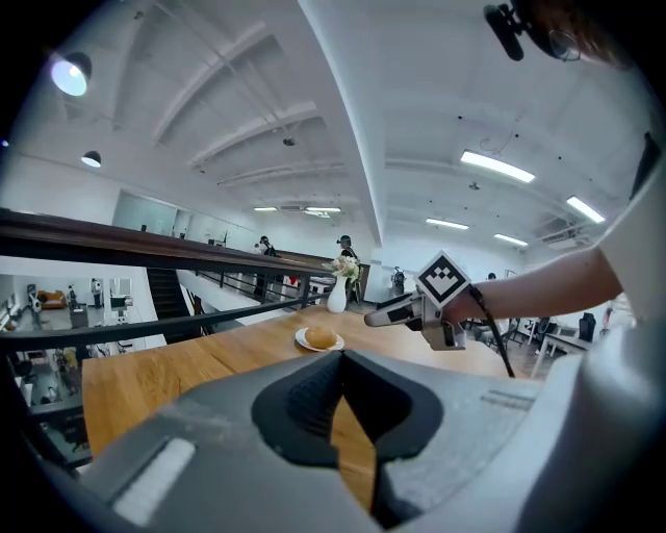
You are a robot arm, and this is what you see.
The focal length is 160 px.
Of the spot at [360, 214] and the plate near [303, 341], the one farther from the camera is the spot at [360, 214].
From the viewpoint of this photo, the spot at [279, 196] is 5.19 meters away.
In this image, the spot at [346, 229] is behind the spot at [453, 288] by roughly 5.03 meters.
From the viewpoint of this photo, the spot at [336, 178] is 3.65 meters away.
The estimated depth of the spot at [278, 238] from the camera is 5.85 meters.
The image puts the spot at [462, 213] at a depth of 3.53 meters.
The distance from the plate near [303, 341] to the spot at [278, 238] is 5.97 meters.
